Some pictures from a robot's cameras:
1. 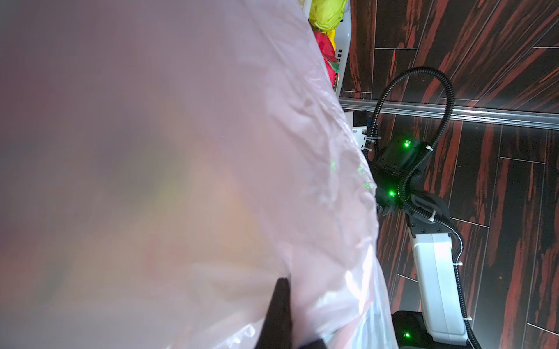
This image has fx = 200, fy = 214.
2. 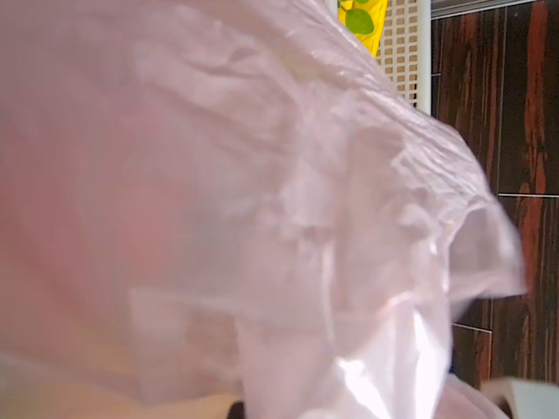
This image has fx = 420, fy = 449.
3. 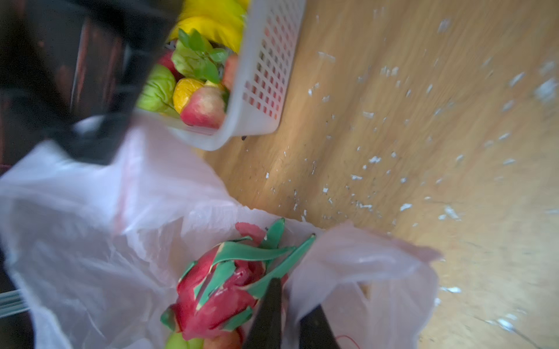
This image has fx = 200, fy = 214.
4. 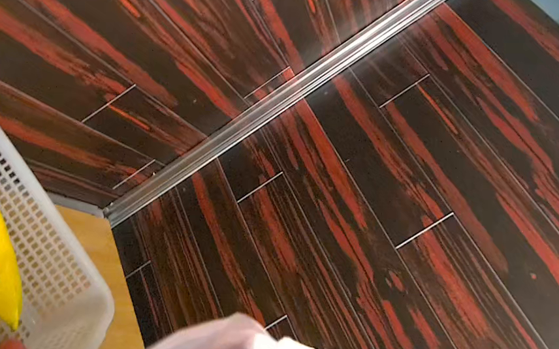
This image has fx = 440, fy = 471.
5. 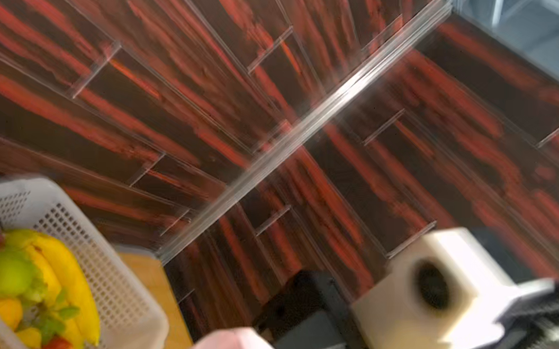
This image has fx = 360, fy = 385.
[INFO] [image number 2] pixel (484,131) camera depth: 78.9 centimetres.
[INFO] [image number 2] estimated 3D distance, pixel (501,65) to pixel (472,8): 12.2 centimetres.
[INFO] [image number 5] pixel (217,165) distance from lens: 85.6 centimetres.
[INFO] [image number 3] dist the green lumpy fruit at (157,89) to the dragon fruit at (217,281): 27.4 centimetres.
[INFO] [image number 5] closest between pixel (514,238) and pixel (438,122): Pixel (514,238).
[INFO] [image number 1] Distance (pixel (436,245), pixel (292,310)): 35.4 centimetres.
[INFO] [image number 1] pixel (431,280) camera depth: 33.3 centimetres.
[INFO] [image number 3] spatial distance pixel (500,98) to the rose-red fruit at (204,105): 27.5 centimetres.
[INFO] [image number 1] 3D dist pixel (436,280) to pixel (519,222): 54.4 centimetres.
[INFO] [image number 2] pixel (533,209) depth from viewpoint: 73.8 centimetres.
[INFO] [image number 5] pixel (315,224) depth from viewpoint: 85.7 centimetres.
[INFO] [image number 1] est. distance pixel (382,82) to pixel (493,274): 66.6 centimetres.
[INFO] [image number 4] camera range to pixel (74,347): 54.6 centimetres.
